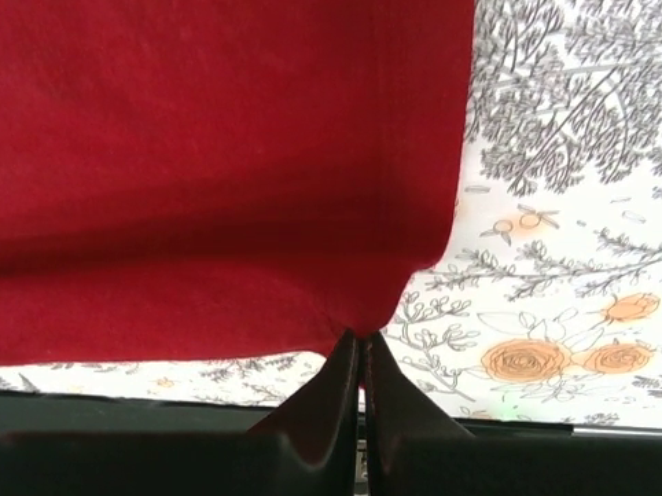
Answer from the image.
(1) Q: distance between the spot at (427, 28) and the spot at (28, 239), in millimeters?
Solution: Roughly 164 mm
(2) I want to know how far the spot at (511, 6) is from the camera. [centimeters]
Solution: Roughly 13 cm
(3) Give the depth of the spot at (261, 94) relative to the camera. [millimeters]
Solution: Roughly 152 mm
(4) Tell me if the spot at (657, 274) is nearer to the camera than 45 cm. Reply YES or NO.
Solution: YES
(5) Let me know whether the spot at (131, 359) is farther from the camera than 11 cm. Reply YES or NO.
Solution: YES
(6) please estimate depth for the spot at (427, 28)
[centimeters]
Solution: Roughly 13 cm
